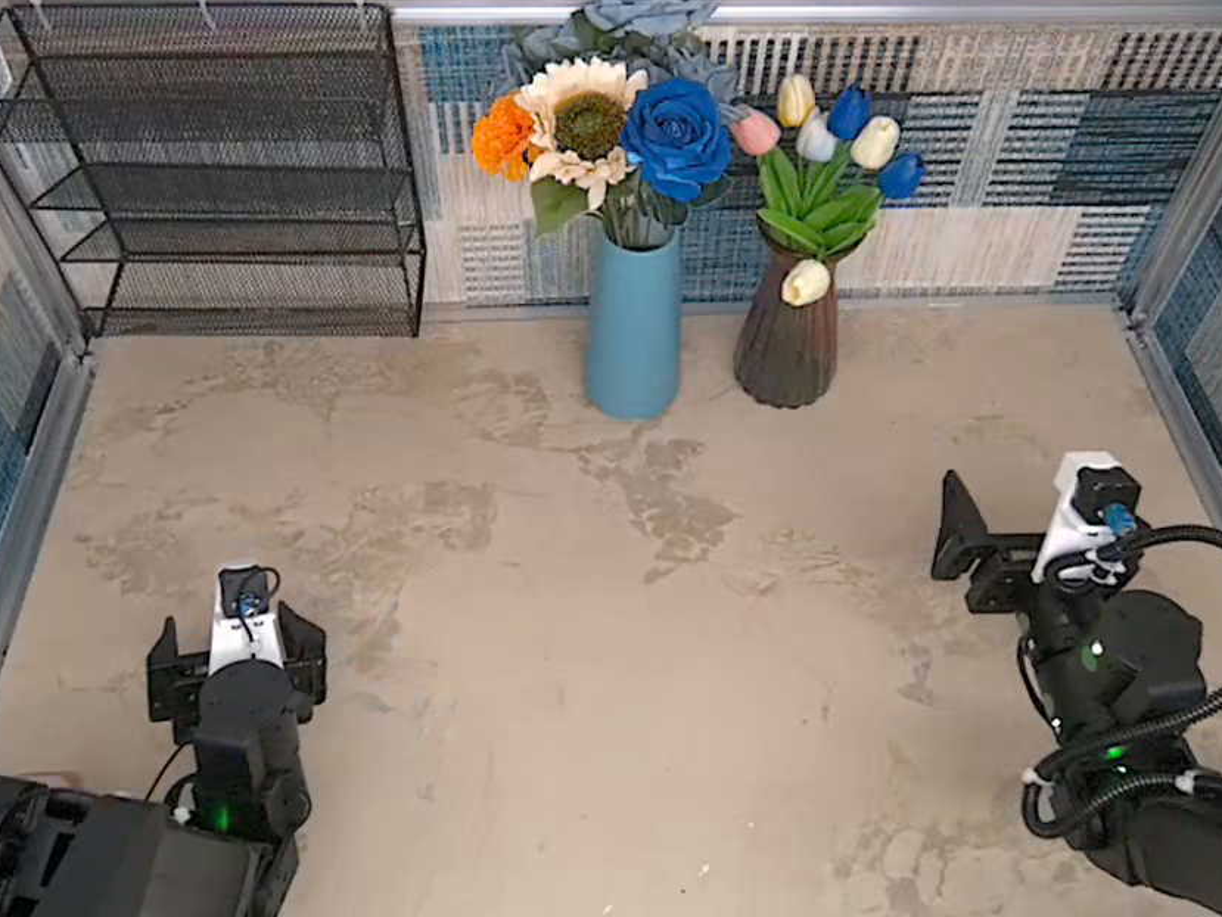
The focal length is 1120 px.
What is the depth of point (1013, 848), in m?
0.867
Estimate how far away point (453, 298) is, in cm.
126.6
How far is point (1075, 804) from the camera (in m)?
0.677
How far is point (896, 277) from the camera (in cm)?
127.4
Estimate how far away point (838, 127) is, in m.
0.941
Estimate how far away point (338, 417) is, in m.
1.149
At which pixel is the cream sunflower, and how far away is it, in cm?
(581, 124), 78.0 cm
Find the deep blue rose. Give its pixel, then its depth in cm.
(683, 134), 70.6 cm
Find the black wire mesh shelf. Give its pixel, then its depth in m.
(217, 171), 1.130 m
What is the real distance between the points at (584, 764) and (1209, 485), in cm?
72.2
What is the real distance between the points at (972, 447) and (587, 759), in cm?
51.1
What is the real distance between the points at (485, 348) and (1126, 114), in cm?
69.2
